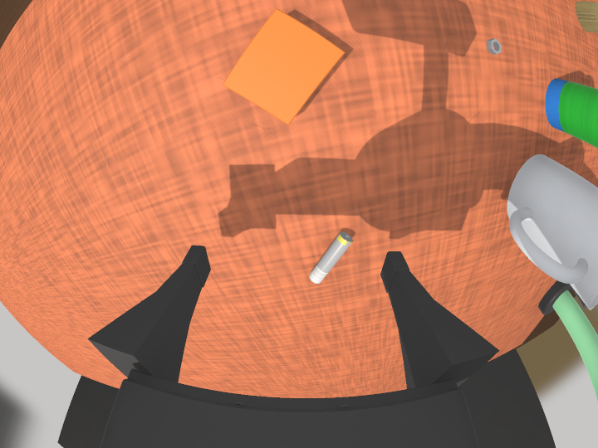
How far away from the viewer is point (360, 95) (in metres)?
0.12

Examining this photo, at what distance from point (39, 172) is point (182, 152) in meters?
0.17

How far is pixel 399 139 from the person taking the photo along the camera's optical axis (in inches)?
5.02

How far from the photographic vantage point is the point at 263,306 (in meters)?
0.21

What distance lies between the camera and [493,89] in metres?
0.10

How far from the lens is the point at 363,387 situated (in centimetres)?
34.3

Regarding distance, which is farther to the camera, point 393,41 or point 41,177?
point 41,177

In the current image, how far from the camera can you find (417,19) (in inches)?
3.43

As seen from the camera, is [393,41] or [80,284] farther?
[80,284]

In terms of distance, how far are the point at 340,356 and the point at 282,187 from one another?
0.757 feet

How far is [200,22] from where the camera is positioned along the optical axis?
0.292 ft

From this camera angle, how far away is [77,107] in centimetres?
10.4

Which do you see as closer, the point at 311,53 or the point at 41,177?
the point at 311,53

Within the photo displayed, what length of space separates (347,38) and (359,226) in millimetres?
118

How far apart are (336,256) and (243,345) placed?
171 mm

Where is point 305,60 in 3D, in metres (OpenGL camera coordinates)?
(0.003, 0.073, -0.089)

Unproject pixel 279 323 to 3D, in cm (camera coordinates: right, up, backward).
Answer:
(-1.9, -9.7, -22.0)

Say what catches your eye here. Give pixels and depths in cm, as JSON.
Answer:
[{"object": "block", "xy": [282, 66], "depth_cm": 9.1}, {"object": "nut", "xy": [496, 46], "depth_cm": 8.6}, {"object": "mug", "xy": [554, 223], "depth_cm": 9.7}, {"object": "battery", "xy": [330, 257], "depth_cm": 16.2}]
